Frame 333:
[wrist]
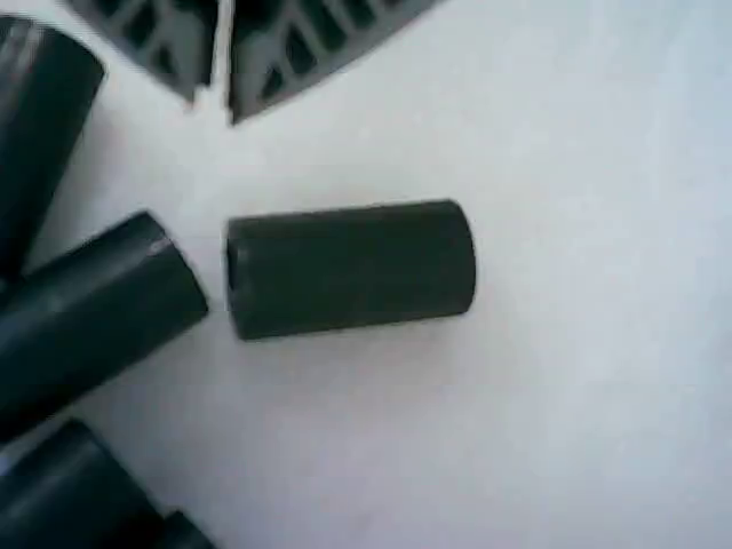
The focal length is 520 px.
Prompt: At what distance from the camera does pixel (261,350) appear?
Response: Approximately 208 mm.

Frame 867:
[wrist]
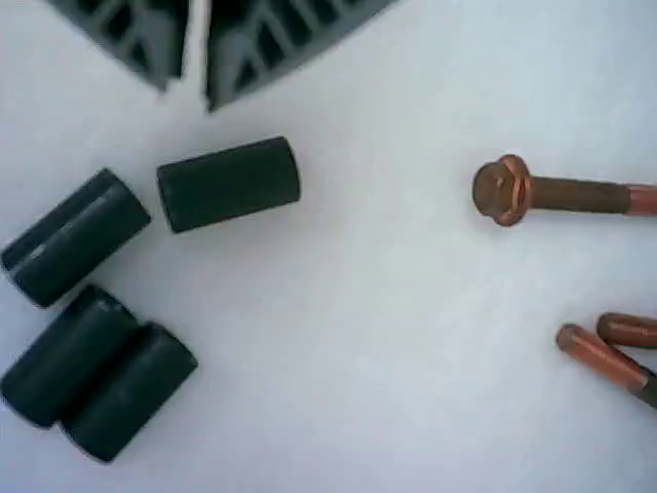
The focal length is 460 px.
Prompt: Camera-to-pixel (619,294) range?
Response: Approximately 225 mm.

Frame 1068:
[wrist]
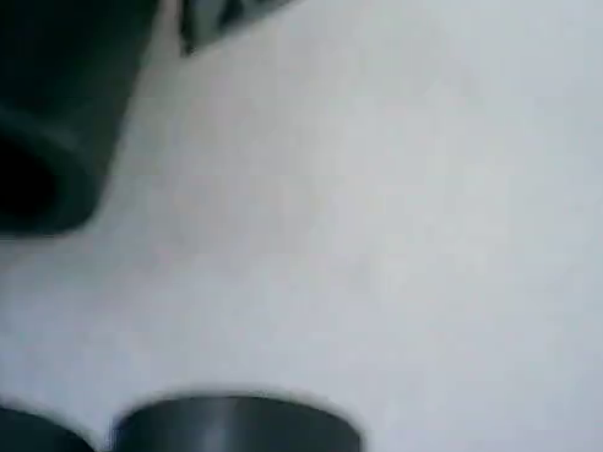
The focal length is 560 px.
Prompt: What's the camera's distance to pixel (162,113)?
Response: Approximately 131 mm.

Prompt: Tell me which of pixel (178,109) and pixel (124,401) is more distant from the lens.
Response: Pixel (124,401).

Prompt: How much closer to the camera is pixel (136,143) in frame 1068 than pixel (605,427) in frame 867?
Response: 84 mm.

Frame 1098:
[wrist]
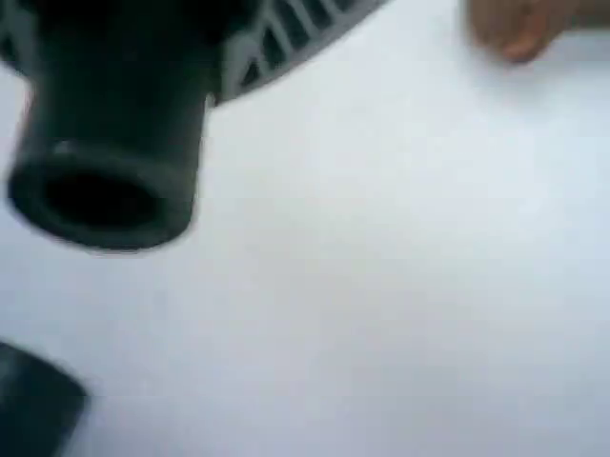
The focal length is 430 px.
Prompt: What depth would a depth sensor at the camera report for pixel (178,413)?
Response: Approximately 228 mm.

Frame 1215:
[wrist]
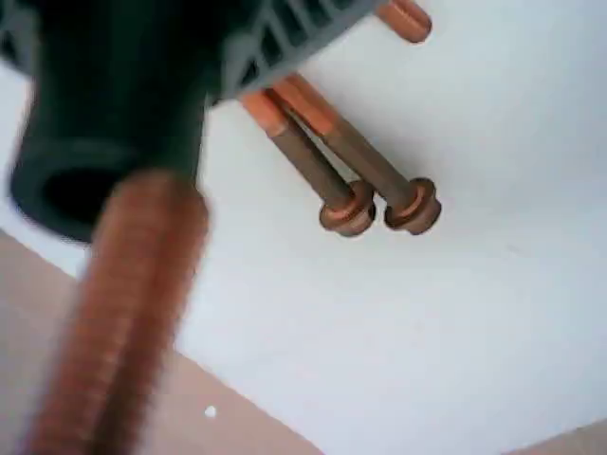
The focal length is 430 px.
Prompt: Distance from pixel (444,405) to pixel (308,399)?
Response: Approximately 76 mm.

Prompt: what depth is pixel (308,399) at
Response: Approximately 243 mm.

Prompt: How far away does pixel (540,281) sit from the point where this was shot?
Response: Approximately 196 mm.

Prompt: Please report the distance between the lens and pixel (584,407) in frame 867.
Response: Approximately 221 mm.

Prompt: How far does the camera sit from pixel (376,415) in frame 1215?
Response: Approximately 244 mm.

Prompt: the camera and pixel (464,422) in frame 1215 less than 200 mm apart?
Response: No.

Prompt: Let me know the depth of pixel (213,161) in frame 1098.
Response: Approximately 181 mm.

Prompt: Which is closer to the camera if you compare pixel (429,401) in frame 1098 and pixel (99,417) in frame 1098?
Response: Pixel (429,401) in frame 1098.

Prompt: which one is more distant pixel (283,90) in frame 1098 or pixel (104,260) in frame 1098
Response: Pixel (104,260) in frame 1098.

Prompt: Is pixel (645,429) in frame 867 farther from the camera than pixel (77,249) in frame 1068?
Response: Yes.

